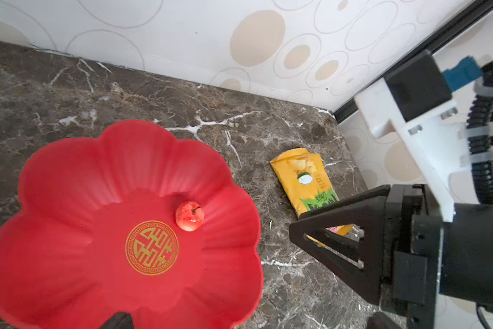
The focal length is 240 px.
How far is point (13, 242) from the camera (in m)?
0.183
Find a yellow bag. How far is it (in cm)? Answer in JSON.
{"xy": [298, 166], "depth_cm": 48.3}
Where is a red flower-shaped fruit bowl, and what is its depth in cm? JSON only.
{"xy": [94, 253], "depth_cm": 24.4}
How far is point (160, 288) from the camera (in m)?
0.269
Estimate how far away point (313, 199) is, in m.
0.466
